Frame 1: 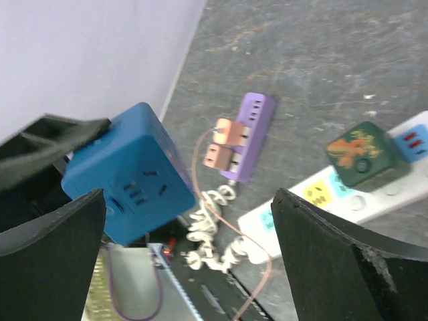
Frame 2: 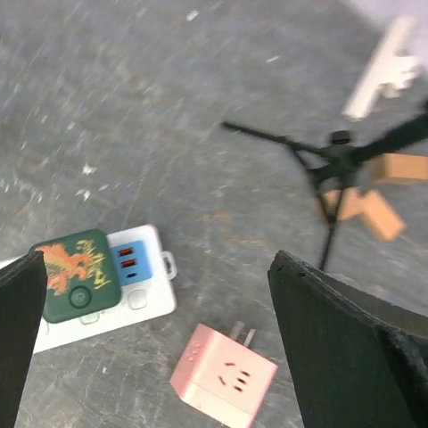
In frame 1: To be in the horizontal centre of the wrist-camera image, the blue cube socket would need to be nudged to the right.
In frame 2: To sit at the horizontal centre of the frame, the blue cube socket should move right.
